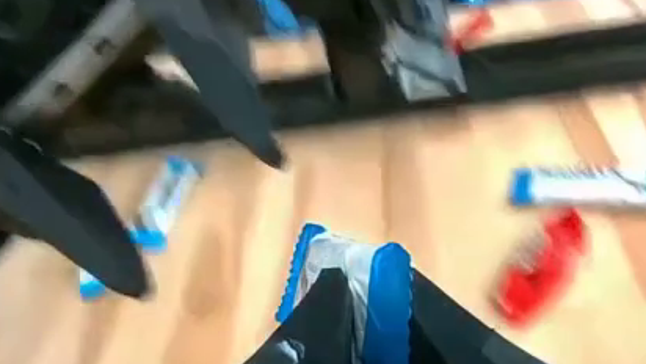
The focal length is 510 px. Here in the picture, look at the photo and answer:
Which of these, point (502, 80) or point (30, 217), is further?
point (502, 80)

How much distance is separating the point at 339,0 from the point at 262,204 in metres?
0.16

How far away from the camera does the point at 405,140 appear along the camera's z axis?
421 mm

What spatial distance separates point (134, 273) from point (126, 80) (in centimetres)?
9.1

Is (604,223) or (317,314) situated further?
(604,223)

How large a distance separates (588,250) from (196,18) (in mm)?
270

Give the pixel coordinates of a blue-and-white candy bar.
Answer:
[355, 298]

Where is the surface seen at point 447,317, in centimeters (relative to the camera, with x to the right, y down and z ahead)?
(1.9, 2.1, 7.9)

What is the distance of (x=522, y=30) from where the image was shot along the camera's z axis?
511mm

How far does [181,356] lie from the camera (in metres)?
0.31

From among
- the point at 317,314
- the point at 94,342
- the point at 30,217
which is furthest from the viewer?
the point at 94,342

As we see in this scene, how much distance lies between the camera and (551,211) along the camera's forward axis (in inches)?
13.06

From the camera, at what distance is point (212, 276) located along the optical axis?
353mm

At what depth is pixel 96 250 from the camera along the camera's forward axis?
4.83 inches

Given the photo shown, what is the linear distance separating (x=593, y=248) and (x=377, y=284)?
0.26 metres

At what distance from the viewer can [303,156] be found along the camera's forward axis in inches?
17.08

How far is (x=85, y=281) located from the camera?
0.36 m

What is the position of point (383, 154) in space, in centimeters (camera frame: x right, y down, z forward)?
(4.9, -2.2, 41.3)
